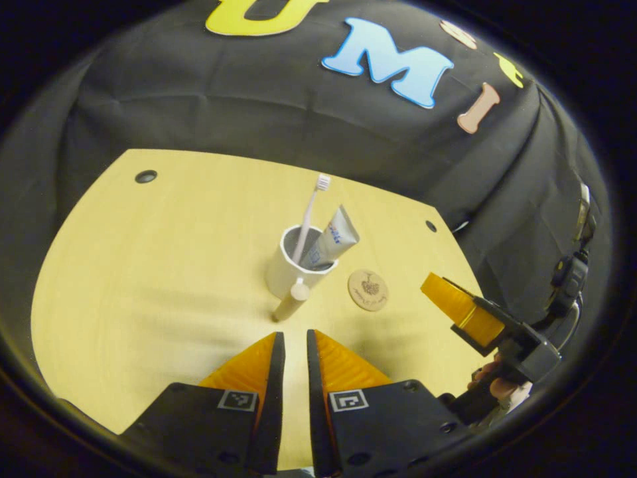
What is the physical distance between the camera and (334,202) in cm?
52.3

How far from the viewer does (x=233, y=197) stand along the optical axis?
400mm

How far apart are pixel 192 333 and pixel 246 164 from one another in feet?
1.582

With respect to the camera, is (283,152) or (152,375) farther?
(283,152)

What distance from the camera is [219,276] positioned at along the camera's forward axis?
10.74 inches

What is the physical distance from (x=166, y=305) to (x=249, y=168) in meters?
0.432

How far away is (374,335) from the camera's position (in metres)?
0.300

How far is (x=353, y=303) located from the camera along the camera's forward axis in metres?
0.331

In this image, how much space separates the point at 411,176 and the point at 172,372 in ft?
3.121

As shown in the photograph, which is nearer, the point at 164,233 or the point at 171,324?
the point at 171,324

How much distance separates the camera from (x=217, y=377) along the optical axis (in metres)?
0.076

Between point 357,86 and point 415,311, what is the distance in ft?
2.313

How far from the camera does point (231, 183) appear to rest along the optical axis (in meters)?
0.432

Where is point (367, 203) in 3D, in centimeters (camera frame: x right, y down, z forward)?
(14.2, -11.4, 58.5)

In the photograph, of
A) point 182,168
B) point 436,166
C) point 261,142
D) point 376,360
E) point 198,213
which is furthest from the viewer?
point 436,166

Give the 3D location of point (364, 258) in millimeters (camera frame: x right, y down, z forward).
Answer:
(94, 44, 416)

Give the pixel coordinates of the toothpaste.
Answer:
[333, 239]

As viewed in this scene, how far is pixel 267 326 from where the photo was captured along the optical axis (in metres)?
0.251

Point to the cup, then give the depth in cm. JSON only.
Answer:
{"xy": [291, 266], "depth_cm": 23.6}

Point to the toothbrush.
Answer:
[302,236]

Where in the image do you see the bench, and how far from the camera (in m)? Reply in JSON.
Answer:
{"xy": [131, 279], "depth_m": 0.204}

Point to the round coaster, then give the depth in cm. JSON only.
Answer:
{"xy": [369, 289], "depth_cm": 36.2}
